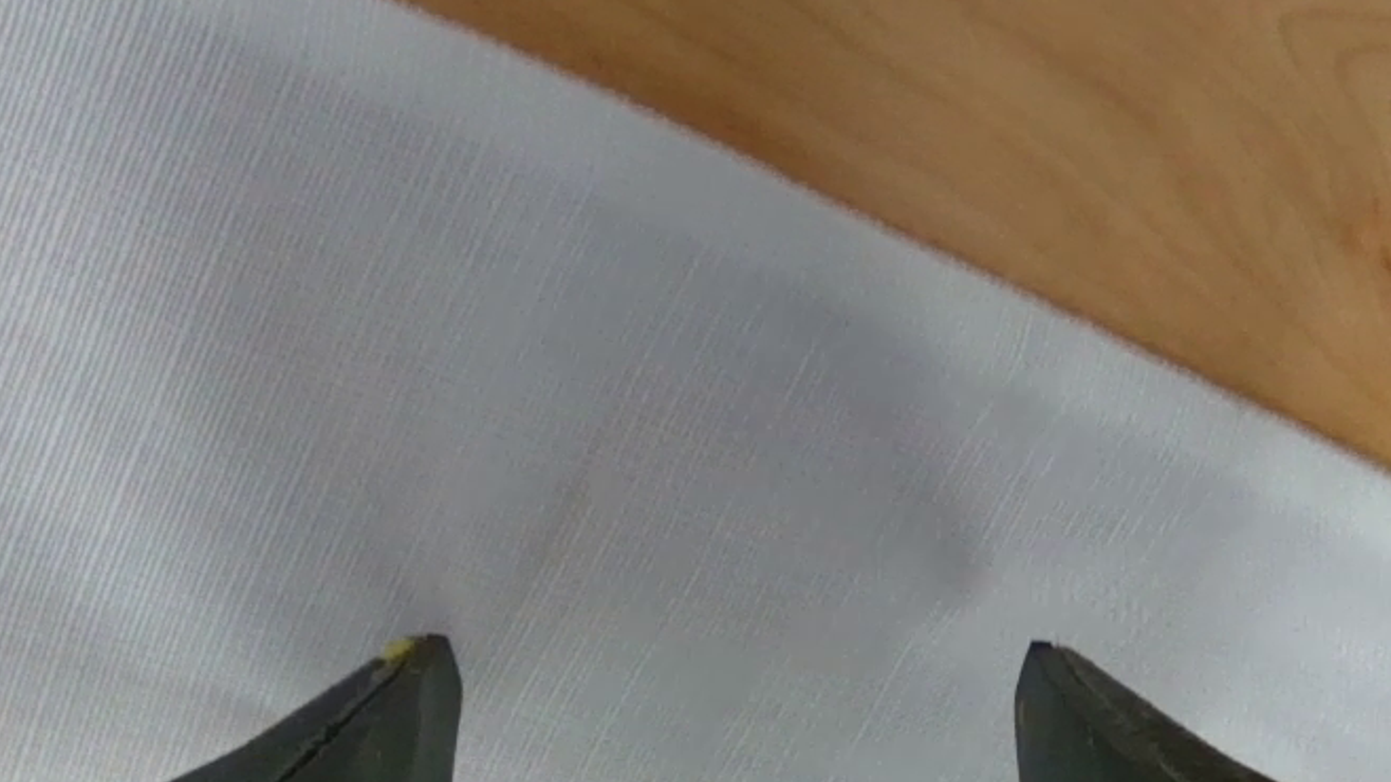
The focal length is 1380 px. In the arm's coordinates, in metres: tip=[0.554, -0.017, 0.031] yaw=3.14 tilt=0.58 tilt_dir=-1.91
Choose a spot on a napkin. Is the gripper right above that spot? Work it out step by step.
Napkin: at (165, 362)
Where the gripper would land: (714, 631)
Offset right in the image ≈ -0.056 m
Offset up in the image ≈ 0.035 m
Image right, in the arm's axes = (cos(yaw), sin(yaw)) = (cos(3.14), sin(3.14)) = (-1.000, 0.002)
Image up, in the arm's axes = (-sin(yaw), cos(yaw)) = (-0.002, -1.000)
Move = offset right × image right + offset up × image up = -0.056 × (-1.000, 0.002) + 0.035 × (-0.002, -1.000) = (0.056, -0.035) m
Goal = tip + move = (0.554, -0.017) + (0.056, -0.035) = (0.610, -0.052) m
Length of the move = √(0.056² + (-0.035)²) = 0.066 m
Lined up (within 0.02 m)? 0.066 ≥ 0.02, so no
